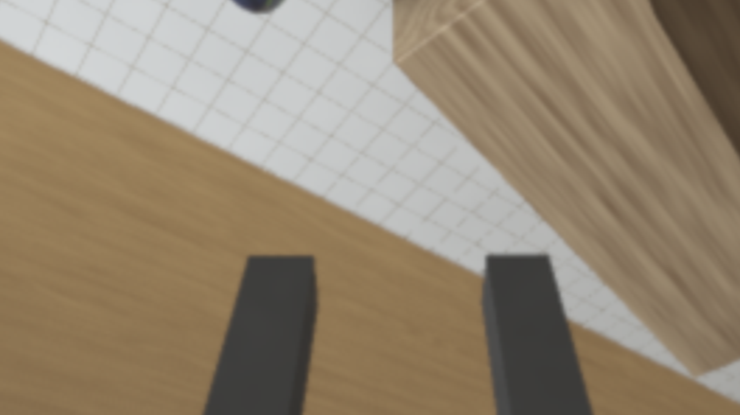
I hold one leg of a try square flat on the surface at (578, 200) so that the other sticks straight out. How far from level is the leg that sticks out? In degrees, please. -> 90
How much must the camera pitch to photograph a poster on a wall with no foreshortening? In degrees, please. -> 46
